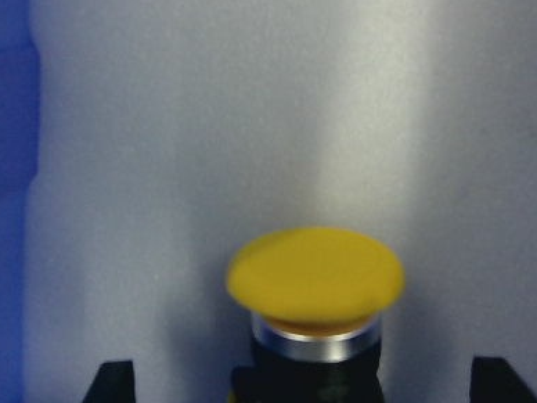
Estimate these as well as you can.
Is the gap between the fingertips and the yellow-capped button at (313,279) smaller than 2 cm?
No
